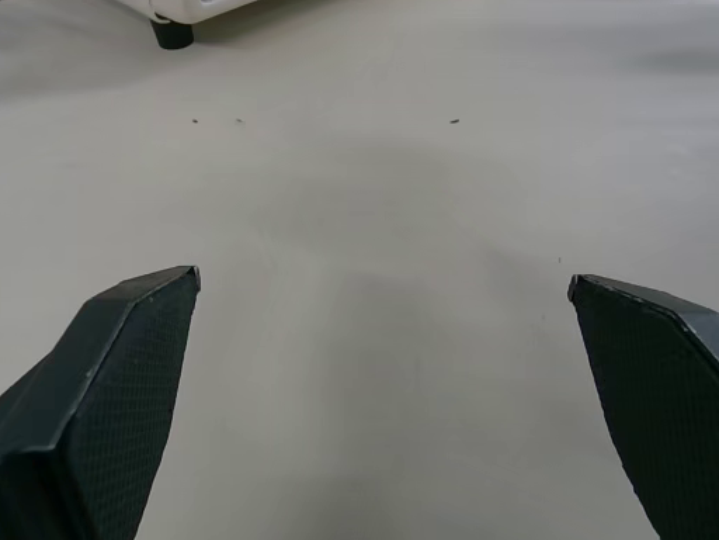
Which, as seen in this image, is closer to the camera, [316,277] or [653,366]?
[653,366]

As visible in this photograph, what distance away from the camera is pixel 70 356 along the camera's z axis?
0.06m

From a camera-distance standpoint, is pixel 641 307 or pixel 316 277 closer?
pixel 641 307

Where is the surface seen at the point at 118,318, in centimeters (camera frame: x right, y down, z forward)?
(-3.1, 0.6, 7.0)

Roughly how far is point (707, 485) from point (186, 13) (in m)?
0.24

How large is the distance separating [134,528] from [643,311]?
0.07 metres

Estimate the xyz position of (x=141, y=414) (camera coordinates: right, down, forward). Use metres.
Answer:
(-0.029, 0.019, 0.073)

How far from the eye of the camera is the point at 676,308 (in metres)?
0.08

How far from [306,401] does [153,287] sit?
0.180 ft

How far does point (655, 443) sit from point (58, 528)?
75mm

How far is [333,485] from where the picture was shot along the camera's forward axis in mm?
108

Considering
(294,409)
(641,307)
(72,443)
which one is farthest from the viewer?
(294,409)

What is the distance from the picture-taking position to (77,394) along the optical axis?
6.0 cm

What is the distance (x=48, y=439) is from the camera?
56 mm

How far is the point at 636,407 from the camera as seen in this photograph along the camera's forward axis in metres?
0.08

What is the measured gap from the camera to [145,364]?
7.4 cm

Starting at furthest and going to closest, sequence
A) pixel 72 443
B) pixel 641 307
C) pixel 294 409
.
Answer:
pixel 294 409 > pixel 641 307 > pixel 72 443

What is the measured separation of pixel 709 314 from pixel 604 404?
23mm

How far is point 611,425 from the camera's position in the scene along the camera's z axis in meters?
0.09

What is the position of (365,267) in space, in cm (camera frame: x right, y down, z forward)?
(0.2, -0.1, 15.8)

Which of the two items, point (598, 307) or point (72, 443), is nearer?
point (72, 443)

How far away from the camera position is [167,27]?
0.824 feet

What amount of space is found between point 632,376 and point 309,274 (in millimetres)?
92
